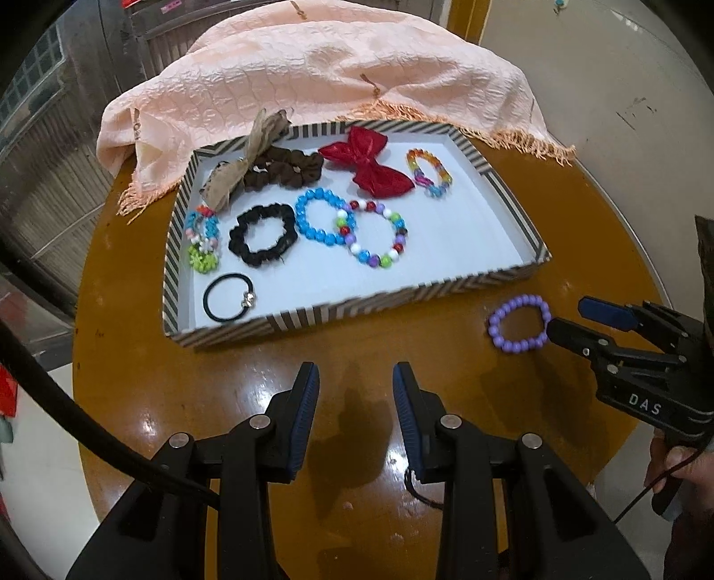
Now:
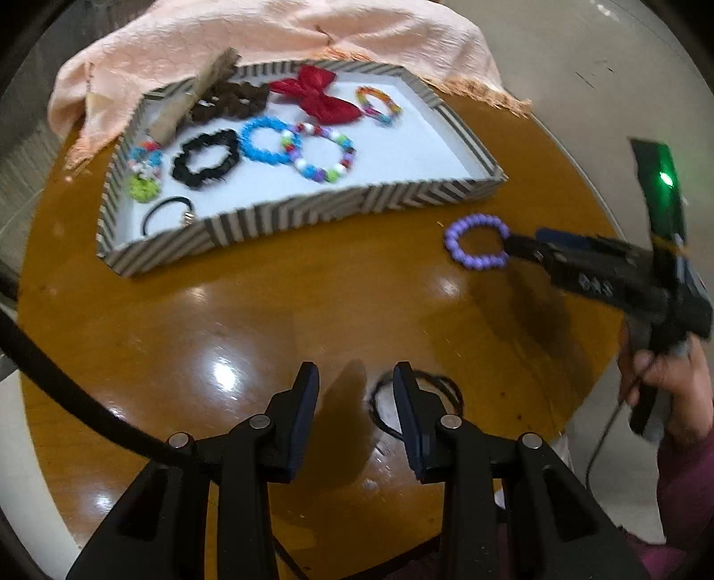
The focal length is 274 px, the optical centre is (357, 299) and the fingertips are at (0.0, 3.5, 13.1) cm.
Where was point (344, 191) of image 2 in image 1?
[397, 291]
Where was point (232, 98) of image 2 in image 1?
[284, 167]
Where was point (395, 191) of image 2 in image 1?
[444, 286]
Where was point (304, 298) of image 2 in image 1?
[356, 384]
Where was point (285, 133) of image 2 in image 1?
[339, 211]
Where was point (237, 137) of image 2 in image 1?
[292, 213]
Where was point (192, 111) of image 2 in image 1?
[244, 177]
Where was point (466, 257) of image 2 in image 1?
[506, 342]
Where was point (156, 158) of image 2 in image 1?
[212, 226]
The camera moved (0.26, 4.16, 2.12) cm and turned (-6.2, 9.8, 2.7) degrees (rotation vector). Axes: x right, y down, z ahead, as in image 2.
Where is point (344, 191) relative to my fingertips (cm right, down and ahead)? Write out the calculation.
In image 1: (397, 291)
Lens distortion: too large to triangulate
Depth ~ 15.9 cm
Right of the camera ~ -0.8 cm
Down from the camera ~ -6.6 cm
Offset = (right, down, depth) - fingertips = (-0.8, -6.6, 15.9) - (0.0, 3.5, 13.1) = (-0.8, -10.1, 2.8) cm
Would closing now pinch that exact spot? no
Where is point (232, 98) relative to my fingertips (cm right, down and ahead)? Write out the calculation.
In image 1: (284, 167)
Lens distortion: too large to triangulate
Depth ~ 18.8 cm
Right of the camera ~ -11.9 cm
Down from the camera ~ -19.0 cm
Offset = (right, down, depth) - fingertips = (-11.9, -19.0, 18.8) - (0.0, 3.5, 13.1) = (-11.9, -22.5, 5.7) cm
Would closing now pinch that exact spot? no
